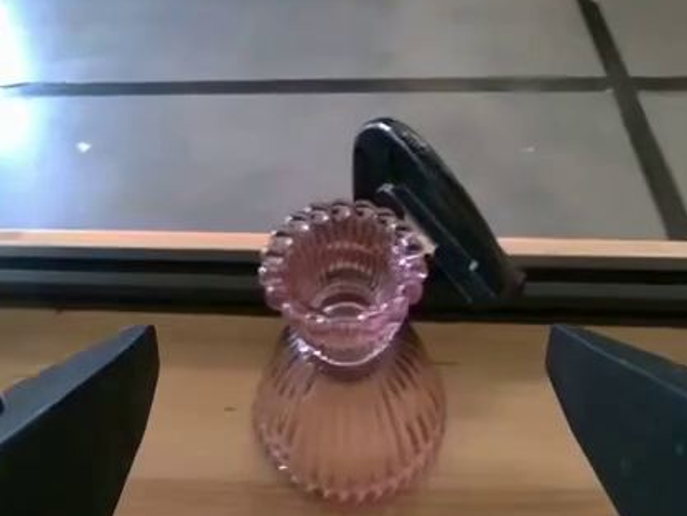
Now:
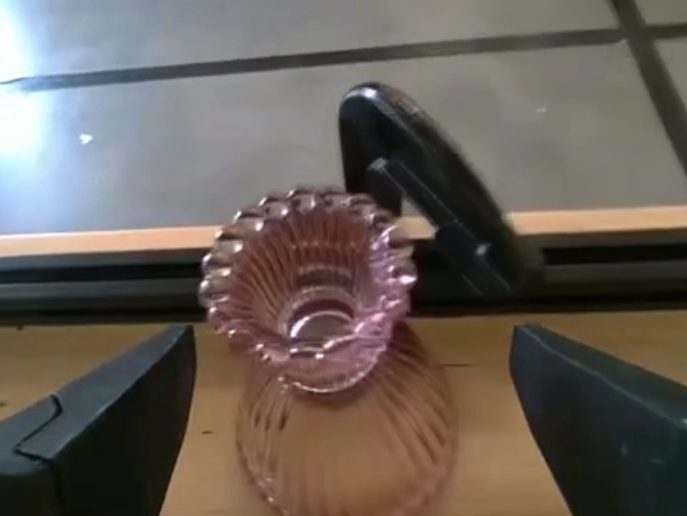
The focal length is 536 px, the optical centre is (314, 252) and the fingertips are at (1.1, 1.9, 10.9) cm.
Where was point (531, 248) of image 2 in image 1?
[516, 266]
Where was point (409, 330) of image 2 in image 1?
[410, 327]
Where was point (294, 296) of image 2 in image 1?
[324, 288]
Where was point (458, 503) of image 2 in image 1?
[442, 478]
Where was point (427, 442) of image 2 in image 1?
[423, 423]
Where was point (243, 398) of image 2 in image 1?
[264, 376]
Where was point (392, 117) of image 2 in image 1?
[404, 150]
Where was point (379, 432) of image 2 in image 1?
[384, 409]
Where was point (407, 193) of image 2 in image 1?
[410, 214]
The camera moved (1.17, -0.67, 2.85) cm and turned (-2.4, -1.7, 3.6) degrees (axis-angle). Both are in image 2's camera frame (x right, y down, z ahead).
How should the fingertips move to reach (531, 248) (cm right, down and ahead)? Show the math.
Match in image 1: (516, 266)
Lens distortion: small
With the camera's turn undone = (516, 266) rotated by (2.4, 1.7, -3.6) degrees = (534, 230)
Shift in y = 230 - 248 = -18 px
Pixels from centre = 230 - 252 = -22 px
Depth = (focal length · move down - pixels from centre · move ahead) / shift = (536 · (-0.67) - (-22) · 2.85) / (-18) = (-359.12 - (-62.7)) / (-18) = -296.42 / (-18) = 16.5 cm
Right of the camera = (x - centre x) · depth / focal length = (531 - 314) · 16.5 / 536 = 6.7 cm
Down from the camera = (y - centre y) · depth / focal length = (248 - 252) · 16.5 / 536 = -0.1 cm
Offset = (right, down, depth) - fingertips = (6.7, -0.1, 16.5) - (1.1, 1.9, 10.9) = (5.6, -2.0, 5.6) cm
If I closed now, would that point be between the fingertips? no
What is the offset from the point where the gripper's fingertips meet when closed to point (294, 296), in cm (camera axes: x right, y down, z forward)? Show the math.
Match in image 1: (324, 288)
Lens distortion: small
With the camera's turn undone = (324, 288) rotated by (2.4, 1.7, -3.6) degrees = (341, 264)
Shift in x = 341 - 294 = 47 px
Pixels from centre = 341 - 314 = 27 px
Depth = (focal length · move right - pixels from centre · move ahead) / shift = (536 · 1.17 - 27 · 2.85) / 47 = (627.12 - 76.95) / 47 = 550.17 / 47 = 11.7 cm
Right of the camera = (x - centre x) · depth / focal length = (294 - 314) · 11.7 / 536 = -0.4 cm
Down from the camera = (y - centre y) · depth / focal length = (296 - 252) · 11.7 / 536 = 1.0 cm
Offset = (right, down, depth) - fingertips = (-0.4, 1.0, 11.7) - (1.1, 1.9, 10.9) = (-1.5, -0.9, 0.8) cm
If I closed now, would that point be between the fingertips? maybe
